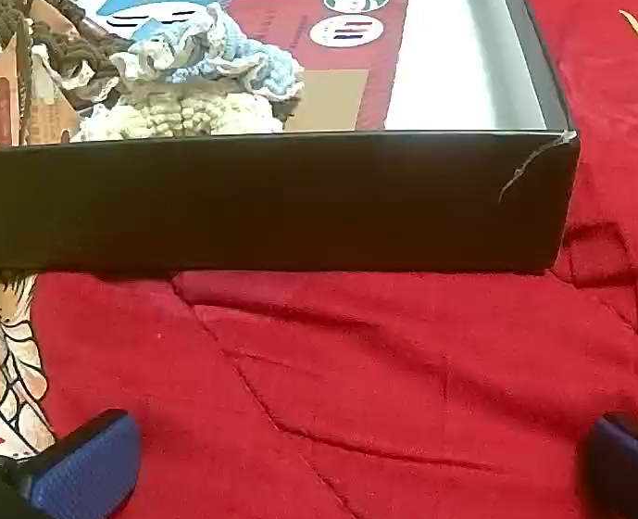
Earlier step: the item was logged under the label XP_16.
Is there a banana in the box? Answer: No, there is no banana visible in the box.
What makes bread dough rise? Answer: Usually yeast
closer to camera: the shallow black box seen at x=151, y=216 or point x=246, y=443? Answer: Point x=246, y=443
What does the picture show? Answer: A dark open box holding ruffled fabric items and printed cards sits on a wrinkled red cloth, with two blue-padded gripper fingers at the bottom edges.
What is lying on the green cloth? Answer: The cloth is red; a dark box is on it.
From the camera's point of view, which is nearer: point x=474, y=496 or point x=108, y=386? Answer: Point x=474, y=496
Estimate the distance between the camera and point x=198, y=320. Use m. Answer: 0.176 m
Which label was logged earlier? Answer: XP_16
